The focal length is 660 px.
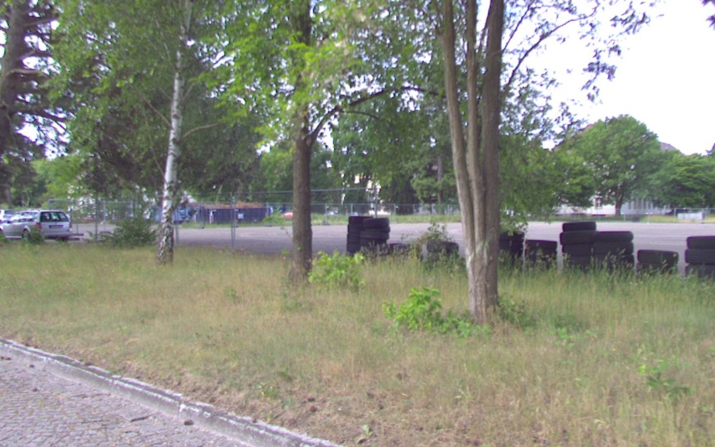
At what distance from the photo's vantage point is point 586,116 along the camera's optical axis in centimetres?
657

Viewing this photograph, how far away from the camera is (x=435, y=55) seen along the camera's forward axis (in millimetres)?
6943

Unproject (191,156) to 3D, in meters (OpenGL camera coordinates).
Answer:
(-3.80, 1.51, -15.16)

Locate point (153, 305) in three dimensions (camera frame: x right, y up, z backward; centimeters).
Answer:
(-275, -108, -898)

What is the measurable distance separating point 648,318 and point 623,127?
1956mm

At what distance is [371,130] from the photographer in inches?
384

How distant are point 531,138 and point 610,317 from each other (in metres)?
2.20

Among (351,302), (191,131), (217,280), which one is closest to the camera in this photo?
(351,302)

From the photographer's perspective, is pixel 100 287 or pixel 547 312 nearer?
pixel 547 312

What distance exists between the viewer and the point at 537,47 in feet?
23.7

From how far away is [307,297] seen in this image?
8.45 meters

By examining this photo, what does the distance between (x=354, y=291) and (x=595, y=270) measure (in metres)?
4.39

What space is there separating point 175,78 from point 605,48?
29.3 ft

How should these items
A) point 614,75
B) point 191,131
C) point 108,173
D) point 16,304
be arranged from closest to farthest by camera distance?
point 614,75
point 16,304
point 191,131
point 108,173

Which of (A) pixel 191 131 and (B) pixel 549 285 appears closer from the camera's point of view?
(B) pixel 549 285

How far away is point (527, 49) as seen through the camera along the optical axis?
7159 mm

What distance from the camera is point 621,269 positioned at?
9.88m

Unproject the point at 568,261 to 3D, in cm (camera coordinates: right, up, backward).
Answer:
(329, -58, -1033)

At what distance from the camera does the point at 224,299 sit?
901 cm

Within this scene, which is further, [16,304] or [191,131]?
[191,131]

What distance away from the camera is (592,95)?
20.0 ft

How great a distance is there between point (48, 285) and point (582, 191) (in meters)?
9.14

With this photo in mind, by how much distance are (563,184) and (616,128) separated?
4.60m
